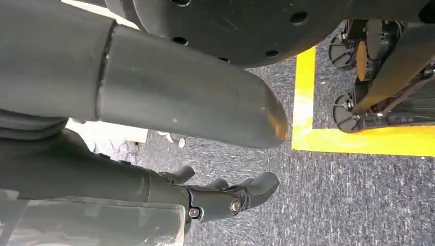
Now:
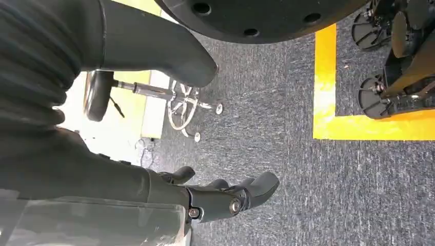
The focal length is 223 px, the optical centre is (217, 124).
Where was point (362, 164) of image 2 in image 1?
[335, 175]
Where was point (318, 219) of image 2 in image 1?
[294, 226]
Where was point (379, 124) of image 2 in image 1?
[350, 138]
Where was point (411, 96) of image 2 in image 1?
[377, 114]
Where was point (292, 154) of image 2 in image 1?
[272, 163]
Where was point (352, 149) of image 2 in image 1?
[326, 160]
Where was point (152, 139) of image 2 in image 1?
[136, 143]
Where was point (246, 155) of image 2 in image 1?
[229, 162]
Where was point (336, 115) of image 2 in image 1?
[313, 127]
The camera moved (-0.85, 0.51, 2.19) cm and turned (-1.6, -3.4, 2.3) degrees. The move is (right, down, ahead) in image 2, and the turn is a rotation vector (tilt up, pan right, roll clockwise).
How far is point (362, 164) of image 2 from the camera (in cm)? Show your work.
Same point in image 1: (335, 175)
Lens distortion: small
Corrected for the turn = (335, 175) rotated by (1.6, 3.4, -2.3) degrees = (354, 165)
Disparity in x = 354 - 362 = -8 px, too small to triangulate
Estimated depth ~ 52.6 cm
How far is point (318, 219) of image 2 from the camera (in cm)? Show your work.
Same point in image 1: (294, 226)
Lens distortion: small
Corrected for the turn = (294, 226) rotated by (1.6, 3.4, -2.3) degrees = (312, 217)
Disparity in x = 312 - 318 = -6 px, too small to triangulate
Estimated depth ~ 59.0 cm
